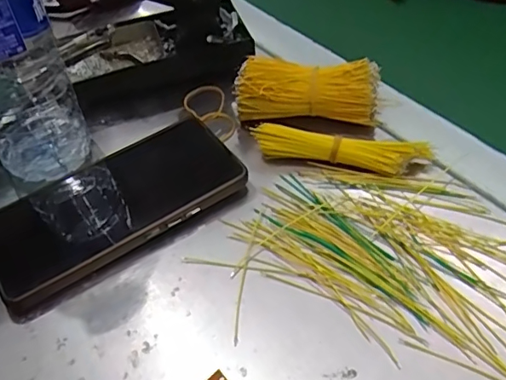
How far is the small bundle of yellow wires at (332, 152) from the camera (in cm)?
35.2
